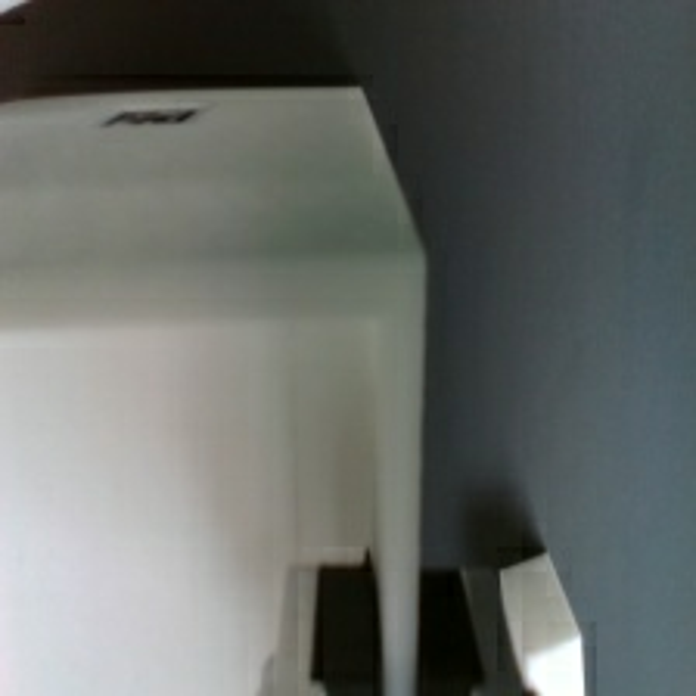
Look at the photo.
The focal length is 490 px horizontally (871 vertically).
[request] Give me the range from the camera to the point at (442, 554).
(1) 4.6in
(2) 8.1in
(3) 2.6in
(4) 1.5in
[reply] (2)
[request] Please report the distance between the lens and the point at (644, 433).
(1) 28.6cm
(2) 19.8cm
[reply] (2)
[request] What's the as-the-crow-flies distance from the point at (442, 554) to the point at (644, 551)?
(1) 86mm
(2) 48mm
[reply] (1)
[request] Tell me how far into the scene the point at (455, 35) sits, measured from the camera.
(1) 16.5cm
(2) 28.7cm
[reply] (1)
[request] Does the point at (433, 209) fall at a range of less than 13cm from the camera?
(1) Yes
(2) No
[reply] (2)
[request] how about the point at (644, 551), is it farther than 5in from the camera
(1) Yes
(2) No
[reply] (1)
